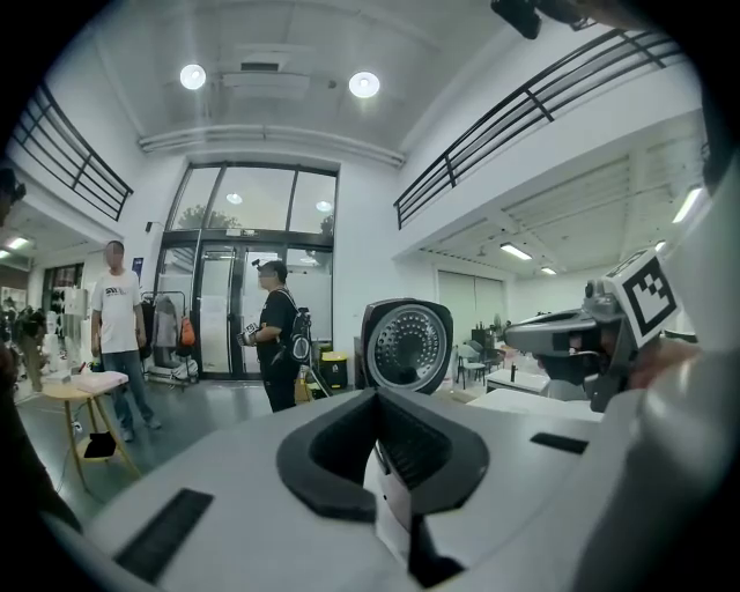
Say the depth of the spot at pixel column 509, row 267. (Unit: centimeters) 456 cm.
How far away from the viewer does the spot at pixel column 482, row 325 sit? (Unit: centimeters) 454 cm.
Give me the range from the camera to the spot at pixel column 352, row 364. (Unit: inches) 115 in.
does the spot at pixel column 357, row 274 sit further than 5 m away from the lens No.
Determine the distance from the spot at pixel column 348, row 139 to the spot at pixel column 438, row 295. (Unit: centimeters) 400 cm.
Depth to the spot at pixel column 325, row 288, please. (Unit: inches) 129 in.
